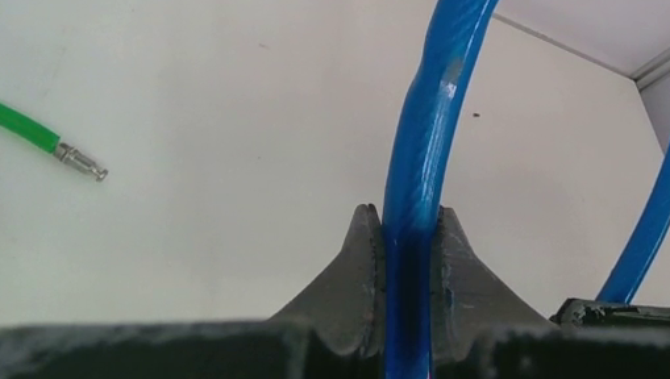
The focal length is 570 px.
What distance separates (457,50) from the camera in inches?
4.22

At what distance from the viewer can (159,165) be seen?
16.33 inches

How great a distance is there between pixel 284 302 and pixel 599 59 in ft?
2.35

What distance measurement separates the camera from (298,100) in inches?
19.77

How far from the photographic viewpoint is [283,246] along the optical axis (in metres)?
0.43

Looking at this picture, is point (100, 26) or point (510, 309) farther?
point (100, 26)

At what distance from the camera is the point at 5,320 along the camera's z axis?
1.096ft

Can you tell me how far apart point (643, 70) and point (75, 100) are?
0.86m

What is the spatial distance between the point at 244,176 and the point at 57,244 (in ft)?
0.43

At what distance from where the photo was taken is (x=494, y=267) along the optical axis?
527 millimetres

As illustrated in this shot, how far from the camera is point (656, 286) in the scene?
0.65 metres

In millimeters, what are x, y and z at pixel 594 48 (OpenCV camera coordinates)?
(411, -224, 836)

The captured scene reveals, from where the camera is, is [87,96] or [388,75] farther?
[388,75]

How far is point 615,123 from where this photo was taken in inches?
30.75

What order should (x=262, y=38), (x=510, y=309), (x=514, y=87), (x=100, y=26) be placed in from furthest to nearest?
(x=514, y=87), (x=262, y=38), (x=100, y=26), (x=510, y=309)

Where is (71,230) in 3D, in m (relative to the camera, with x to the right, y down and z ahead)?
(-0.156, 0.024, 0.368)

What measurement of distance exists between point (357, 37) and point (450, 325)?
533 millimetres

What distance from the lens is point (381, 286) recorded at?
0.307 feet

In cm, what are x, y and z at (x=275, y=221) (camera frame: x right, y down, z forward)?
(-4.2, 2.4, 43.9)

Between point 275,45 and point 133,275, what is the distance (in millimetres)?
243

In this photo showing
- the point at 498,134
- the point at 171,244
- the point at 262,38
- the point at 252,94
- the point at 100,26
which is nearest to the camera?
the point at 171,244

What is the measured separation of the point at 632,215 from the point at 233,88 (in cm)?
52.9
